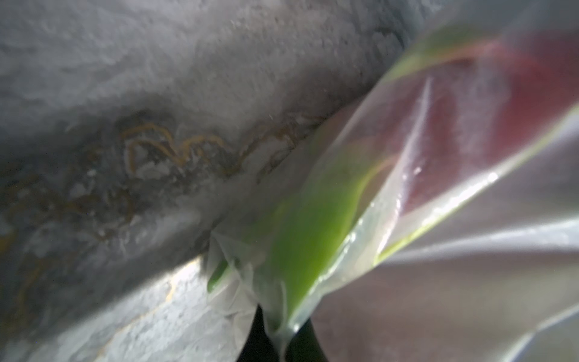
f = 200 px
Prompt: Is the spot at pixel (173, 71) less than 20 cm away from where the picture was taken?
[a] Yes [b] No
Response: a

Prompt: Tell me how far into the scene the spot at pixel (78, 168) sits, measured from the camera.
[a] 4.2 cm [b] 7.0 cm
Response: b

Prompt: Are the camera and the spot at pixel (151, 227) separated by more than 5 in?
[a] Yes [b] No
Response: b

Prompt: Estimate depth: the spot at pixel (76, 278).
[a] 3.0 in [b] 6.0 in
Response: a

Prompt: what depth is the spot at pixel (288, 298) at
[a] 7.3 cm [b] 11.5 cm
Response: a

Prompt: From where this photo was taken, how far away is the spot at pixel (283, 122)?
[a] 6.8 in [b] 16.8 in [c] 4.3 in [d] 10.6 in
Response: c

